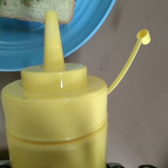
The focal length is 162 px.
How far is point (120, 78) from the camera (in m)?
0.180
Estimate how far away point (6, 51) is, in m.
0.156
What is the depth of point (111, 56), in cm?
21.3
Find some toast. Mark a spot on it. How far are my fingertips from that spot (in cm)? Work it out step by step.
Where the fingertips would meet: pixel (67, 152), depth ≈ 16.4 cm
Toast: pixel (26, 7), depth ≈ 13.9 cm
Forward = object depth - fingertip depth = 13.9 - 16.4 = -2.5 cm
Right of the fingertips ≈ -3.3 cm
Down from the fingertips ≈ -13.5 cm
Distance = √(forward² + right² + down²) = √((-2.5)² + (-3.3)² + (-13.5)²) = 14.1 cm
